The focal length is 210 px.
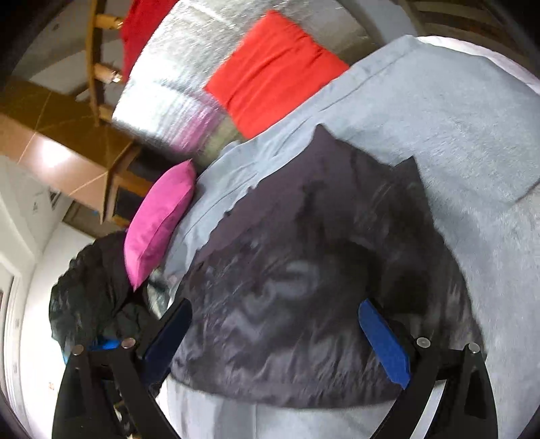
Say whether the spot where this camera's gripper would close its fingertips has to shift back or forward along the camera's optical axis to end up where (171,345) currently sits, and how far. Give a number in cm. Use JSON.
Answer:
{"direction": "back", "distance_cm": 5.0}

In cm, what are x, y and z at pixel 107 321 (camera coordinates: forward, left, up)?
(50.2, 57.1, -28.3)

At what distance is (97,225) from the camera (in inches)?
99.25

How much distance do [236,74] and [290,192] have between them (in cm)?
44.0

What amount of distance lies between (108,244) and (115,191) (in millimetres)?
235

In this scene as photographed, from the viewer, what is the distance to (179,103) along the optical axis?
56.3 centimetres

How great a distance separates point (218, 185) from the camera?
437mm

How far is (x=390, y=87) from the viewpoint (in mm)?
192

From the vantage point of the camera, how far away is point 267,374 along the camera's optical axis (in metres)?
0.168

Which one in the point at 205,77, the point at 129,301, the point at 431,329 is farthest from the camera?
the point at 129,301

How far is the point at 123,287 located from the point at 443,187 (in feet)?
2.675

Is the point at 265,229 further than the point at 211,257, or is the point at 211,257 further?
the point at 211,257

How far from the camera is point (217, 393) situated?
0.212 metres

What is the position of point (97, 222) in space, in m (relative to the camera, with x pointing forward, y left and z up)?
(2.519, 2.901, 0.275)

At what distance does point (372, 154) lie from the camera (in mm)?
189

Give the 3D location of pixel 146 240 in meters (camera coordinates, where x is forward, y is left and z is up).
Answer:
(0.440, 0.309, -0.005)

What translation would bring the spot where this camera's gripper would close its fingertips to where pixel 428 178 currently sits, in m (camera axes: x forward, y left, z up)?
(0.001, -0.126, 0.086)

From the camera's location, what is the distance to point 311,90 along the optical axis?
351 mm

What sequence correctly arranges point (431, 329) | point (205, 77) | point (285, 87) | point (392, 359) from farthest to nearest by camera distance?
point (205, 77)
point (285, 87)
point (431, 329)
point (392, 359)

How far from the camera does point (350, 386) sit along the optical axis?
0.107m

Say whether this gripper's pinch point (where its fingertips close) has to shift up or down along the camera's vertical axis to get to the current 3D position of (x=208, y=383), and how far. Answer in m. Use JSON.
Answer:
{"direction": "down", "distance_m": 0.169}

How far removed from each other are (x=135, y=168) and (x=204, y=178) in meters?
0.518

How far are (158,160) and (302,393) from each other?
0.982m

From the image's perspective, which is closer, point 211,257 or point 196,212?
point 211,257

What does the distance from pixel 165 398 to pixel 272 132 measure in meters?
0.694

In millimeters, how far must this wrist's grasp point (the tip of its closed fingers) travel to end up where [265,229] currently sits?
121
